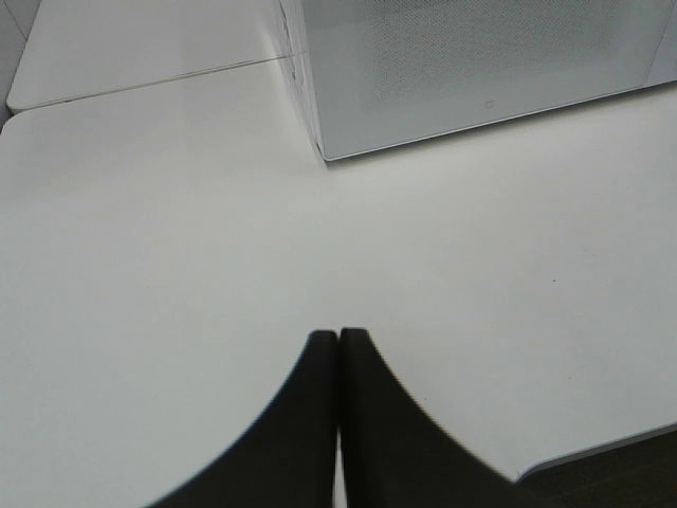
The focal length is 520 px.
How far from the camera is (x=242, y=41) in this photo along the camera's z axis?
785 millimetres

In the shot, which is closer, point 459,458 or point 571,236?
point 459,458

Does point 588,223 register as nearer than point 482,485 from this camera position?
No

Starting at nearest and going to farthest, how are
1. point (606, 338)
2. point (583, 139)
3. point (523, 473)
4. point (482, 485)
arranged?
1. point (482, 485)
2. point (523, 473)
3. point (606, 338)
4. point (583, 139)

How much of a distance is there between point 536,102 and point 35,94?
0.666 meters

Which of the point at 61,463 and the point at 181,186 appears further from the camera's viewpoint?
the point at 181,186

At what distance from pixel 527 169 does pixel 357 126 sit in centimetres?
17.4

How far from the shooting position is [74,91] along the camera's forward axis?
0.735 meters

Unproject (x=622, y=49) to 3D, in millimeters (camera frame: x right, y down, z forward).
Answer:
(281, -179, 518)

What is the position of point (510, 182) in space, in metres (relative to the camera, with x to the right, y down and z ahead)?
(0.169, -0.047, 0.510)

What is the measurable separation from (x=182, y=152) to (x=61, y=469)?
1.151 feet

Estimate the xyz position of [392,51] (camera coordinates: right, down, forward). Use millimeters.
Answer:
(50, -159, 462)

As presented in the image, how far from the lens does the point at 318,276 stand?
1.501 ft

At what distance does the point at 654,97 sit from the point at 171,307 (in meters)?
0.544

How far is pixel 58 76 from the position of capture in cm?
77.3

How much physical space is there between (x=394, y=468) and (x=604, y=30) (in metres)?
0.541

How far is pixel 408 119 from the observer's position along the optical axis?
52.2 cm

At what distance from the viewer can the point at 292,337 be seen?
0.419 metres

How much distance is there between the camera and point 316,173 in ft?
1.818

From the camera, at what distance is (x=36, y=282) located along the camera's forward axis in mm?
492

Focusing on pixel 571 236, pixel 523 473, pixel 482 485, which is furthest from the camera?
pixel 571 236

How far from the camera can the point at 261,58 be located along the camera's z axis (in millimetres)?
740
